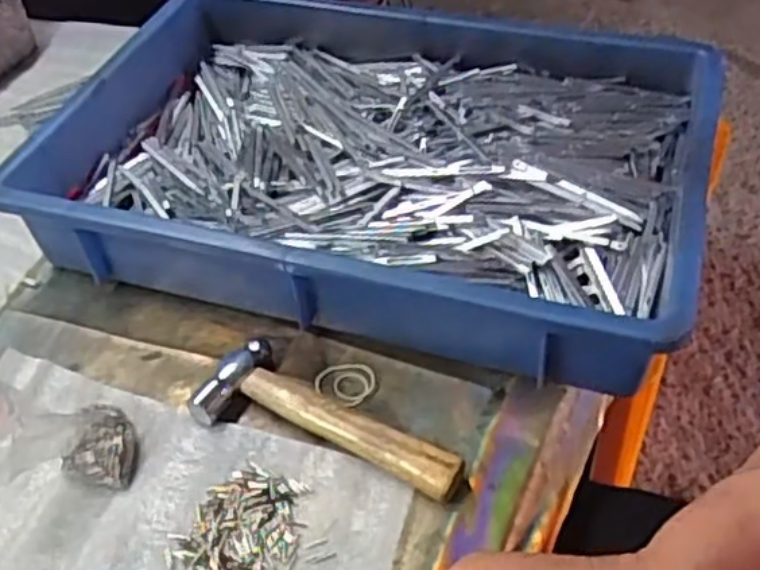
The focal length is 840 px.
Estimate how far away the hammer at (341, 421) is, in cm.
48.2
